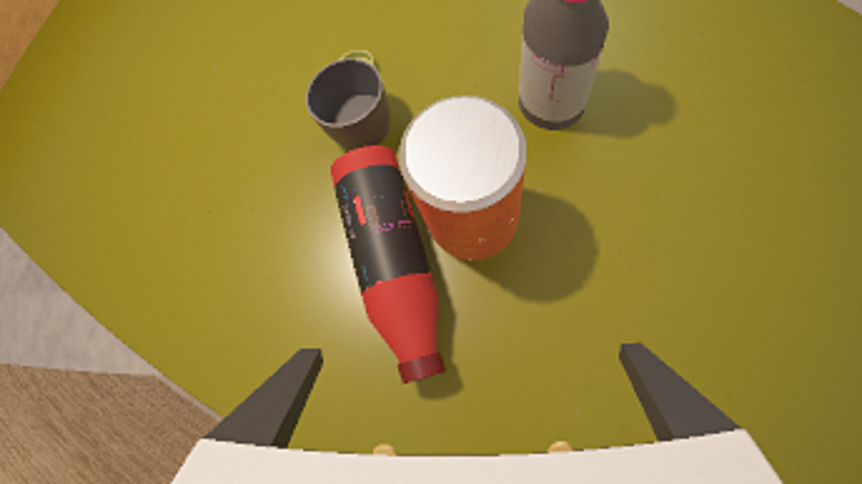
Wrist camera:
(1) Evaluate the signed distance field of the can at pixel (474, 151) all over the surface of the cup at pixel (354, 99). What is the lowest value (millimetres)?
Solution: 60
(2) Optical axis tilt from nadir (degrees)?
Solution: 16
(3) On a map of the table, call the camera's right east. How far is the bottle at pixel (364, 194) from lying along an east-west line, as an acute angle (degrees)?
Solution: 73
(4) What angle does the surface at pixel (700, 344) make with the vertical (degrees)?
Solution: 90
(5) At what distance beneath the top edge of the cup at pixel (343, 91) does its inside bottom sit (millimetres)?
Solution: 46
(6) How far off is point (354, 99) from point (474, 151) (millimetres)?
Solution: 186
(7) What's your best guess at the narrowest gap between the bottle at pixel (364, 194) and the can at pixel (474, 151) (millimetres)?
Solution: 7
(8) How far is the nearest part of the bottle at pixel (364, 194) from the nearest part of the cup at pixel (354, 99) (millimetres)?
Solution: 18
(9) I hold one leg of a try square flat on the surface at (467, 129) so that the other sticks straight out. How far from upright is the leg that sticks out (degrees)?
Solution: 0
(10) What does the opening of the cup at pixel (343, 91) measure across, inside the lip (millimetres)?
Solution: 54
